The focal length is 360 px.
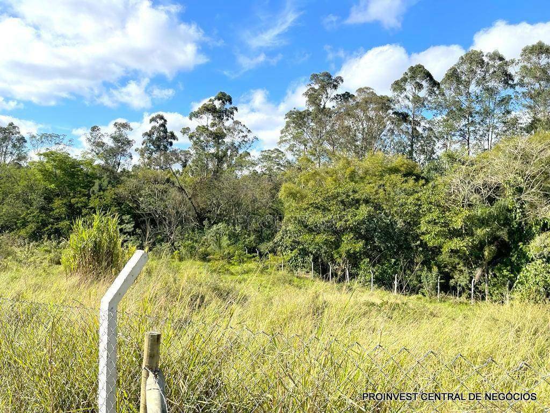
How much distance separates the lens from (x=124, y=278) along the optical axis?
5.69 feet

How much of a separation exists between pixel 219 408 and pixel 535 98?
1029 inches

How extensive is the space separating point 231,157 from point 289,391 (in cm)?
2280

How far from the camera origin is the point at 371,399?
1.91 meters

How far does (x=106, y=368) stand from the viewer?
5.74 ft

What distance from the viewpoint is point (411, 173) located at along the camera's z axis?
597 inches

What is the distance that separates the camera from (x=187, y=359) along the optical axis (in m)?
2.16

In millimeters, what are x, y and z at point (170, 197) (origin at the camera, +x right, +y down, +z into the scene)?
(-4399, -396, 15359)

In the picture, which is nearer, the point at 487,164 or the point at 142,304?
the point at 142,304

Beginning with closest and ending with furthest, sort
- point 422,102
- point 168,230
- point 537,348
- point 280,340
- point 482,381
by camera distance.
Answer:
point 482,381
point 280,340
point 537,348
point 168,230
point 422,102

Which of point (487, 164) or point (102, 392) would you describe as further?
point (487, 164)

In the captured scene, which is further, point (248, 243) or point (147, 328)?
point (248, 243)

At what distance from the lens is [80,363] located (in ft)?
7.15

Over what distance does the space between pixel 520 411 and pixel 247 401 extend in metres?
1.39

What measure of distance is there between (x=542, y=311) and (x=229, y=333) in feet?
13.5

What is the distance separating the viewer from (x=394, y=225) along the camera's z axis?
37.0 feet

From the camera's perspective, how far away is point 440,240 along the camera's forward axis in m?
10.6

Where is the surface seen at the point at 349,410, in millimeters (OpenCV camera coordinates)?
(377, 1032, 1851)

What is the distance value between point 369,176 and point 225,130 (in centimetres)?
1348

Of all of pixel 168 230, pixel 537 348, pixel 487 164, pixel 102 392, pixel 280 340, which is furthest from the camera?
pixel 168 230

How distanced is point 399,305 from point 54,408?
4004 mm

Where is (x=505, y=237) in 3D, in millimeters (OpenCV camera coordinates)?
(6641, 907, 10523)

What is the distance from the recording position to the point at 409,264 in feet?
37.6
